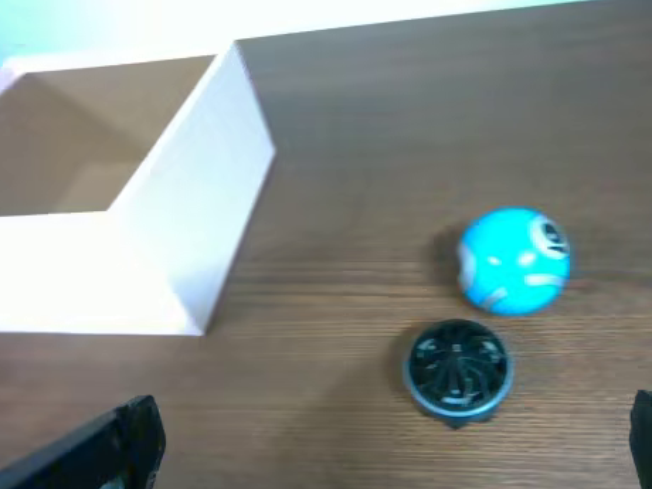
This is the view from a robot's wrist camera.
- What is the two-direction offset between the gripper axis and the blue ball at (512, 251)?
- 64mm to the right and 25mm down
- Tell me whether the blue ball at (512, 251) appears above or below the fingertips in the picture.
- above
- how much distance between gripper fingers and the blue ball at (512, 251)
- 156mm
